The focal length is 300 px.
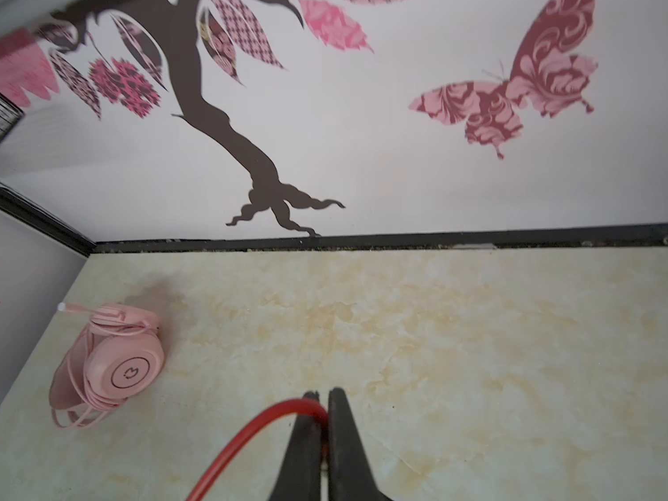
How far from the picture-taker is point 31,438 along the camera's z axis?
20.38 inches

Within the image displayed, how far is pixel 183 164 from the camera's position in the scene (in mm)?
481

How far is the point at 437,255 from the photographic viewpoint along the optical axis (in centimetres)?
46.5

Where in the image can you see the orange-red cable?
(251,425)

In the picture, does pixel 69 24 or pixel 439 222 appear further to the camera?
pixel 439 222

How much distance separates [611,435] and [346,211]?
0.40m

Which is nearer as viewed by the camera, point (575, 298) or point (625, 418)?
point (625, 418)

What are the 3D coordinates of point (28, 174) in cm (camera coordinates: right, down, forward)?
(-59.6, -14.0, 55.3)

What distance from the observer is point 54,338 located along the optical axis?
61.9 cm

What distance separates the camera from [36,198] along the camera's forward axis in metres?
0.63

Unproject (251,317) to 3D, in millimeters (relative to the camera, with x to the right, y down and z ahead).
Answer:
(-141, 105, 507)

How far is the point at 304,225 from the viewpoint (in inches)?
21.86

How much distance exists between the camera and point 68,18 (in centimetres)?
30.3

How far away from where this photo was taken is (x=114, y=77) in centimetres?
36.0

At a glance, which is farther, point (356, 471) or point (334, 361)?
point (334, 361)

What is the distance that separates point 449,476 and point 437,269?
23.5cm

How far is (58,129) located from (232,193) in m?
0.28

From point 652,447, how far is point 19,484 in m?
0.85
